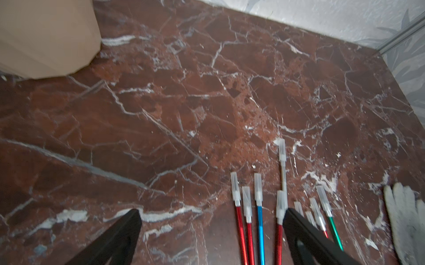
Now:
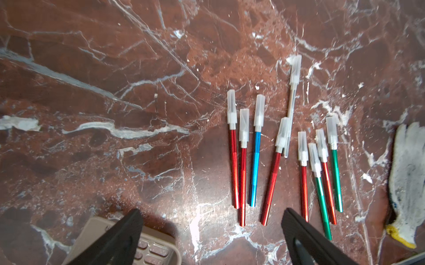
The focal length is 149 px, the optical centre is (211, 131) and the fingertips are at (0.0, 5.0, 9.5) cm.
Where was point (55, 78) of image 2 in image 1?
[104, 176]
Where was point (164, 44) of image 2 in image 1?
[182, 142]
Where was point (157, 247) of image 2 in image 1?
out of view
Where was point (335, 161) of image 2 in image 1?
[334, 228]
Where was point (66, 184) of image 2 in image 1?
out of view
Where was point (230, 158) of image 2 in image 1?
[237, 233]
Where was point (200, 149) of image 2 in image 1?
[211, 226]
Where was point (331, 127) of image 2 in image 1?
[322, 195]
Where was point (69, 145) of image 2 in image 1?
[107, 231]
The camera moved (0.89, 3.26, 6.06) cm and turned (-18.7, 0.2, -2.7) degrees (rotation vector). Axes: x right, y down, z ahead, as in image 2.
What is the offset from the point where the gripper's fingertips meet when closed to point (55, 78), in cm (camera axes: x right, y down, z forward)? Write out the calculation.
Same point in image 1: (104, 176)
Lens distortion: small
With the camera's turn undone = (104, 176) rotated by (18.7, -0.2, 2.7) degrees = (106, 121)
Parallax in x = 106 - 55 = 51 px
Pixels from centre = 106 - 211 = -105 px
Depth = (focal length × move right - pixels from centre × move ahead) / parallax = (149 × 0.89 - (-105) × 6.06) / 51 = (132.61 - (-636.3)) / 51 = 768.91 / 51 = 15.1 cm
Right of the camera ≈ -15.9 cm
Down from the camera ≈ -5.1 cm
Offset = (right, down, depth) - fingertips = (-15.9, -5.1, 15.1) - (0.0, 5.0, 9.5) = (-15.9, -10.1, 5.6) cm
Between the fingers? no
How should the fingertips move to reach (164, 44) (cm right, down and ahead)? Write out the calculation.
Same point in image 1: (182, 142)
Lens distortion: small, but non-square pixels can throw off triangulation
Depth by eye ≈ 18.0 cm
Right of the camera ≈ -5.7 cm
Down from the camera ≈ -9.9 cm
Offset = (right, down, depth) - fingertips = (-5.7, -9.9, 18.0) - (0.0, 5.0, 9.5) = (-5.7, -14.9, 8.5) cm
Between the fingers? no
